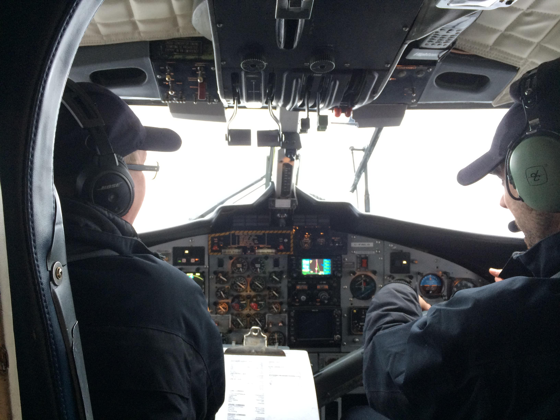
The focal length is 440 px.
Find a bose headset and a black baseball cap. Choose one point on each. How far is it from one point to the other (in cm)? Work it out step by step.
Bose headset: pixel (102, 161), depth ≈ 58.4 cm
Black baseball cap: pixel (114, 127), depth ≈ 59.7 cm
Gap across the image ≈ 4.8 cm
Depth gap = 59.7 - 58.4 = 1.3 cm
Distance = √(gap across the image² + depth gap²) = √(4.8² + 1.3²) = 5.0 cm
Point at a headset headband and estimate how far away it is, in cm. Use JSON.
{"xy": [87, 117], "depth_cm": 55.5}
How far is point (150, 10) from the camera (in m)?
0.84
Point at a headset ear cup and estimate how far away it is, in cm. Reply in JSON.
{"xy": [107, 186], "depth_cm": 59.0}
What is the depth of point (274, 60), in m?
0.81
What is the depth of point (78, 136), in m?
0.56
